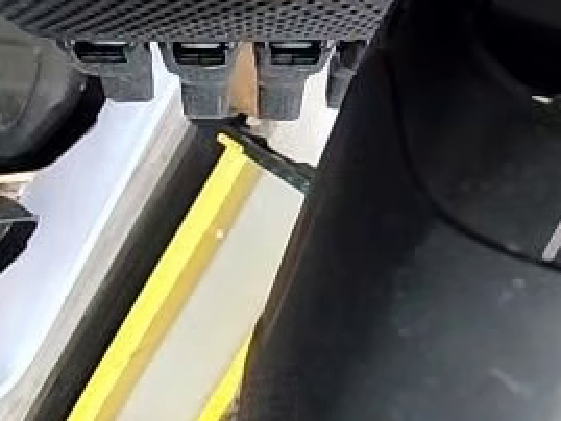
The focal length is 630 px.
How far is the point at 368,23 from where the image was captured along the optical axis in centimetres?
9.9

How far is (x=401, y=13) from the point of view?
0.188 feet

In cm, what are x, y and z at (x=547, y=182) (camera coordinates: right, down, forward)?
(2.2, -0.2, 5.3)

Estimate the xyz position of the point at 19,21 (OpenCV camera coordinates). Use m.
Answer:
(-0.041, -0.030, 0.097)

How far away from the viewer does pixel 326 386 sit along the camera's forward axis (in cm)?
6.9

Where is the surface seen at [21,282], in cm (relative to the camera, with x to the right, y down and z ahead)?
(-24.5, 6.7, 59.9)

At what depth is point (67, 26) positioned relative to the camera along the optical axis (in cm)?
9.9

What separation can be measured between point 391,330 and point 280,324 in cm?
1.5

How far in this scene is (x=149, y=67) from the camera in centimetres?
14.5

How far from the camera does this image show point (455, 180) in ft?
0.181

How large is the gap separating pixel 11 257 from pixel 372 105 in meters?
0.577

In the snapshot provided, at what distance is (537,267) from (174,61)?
4.06 inches

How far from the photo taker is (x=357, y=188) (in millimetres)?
61

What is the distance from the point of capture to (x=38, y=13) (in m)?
0.092

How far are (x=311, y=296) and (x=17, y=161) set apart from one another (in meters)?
0.443

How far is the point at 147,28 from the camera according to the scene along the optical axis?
4.05 inches
